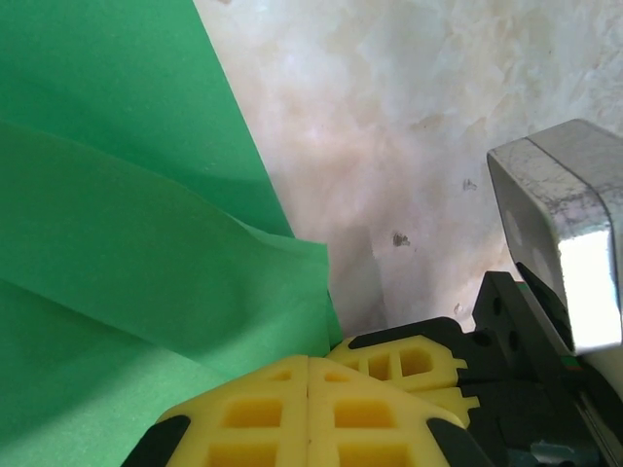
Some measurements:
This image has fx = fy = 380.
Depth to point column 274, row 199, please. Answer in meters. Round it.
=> 0.11 meters.
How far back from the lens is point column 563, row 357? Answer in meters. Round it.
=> 0.10 meters.
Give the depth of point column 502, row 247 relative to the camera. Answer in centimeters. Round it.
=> 23 centimeters.
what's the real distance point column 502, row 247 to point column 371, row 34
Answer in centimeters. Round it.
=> 17 centimeters.
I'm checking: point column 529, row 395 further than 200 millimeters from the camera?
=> No.
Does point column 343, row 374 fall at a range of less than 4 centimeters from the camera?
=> No.
